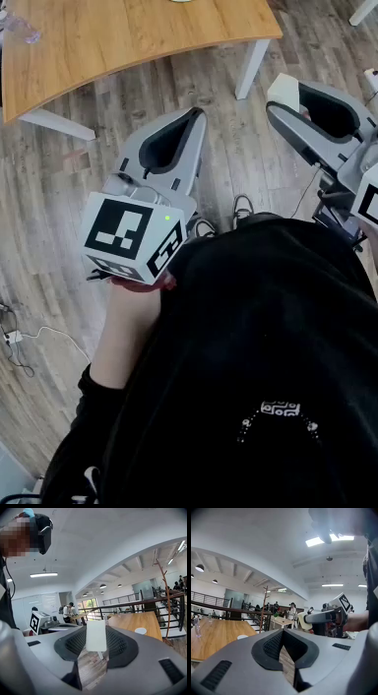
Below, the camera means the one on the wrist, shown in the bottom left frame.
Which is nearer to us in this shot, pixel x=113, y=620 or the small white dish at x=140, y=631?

The small white dish at x=140, y=631.

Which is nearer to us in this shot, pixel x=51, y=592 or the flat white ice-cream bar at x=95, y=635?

The flat white ice-cream bar at x=95, y=635.

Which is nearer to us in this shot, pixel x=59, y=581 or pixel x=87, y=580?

Pixel x=87, y=580.

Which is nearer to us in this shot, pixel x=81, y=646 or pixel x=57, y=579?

Pixel x=81, y=646.

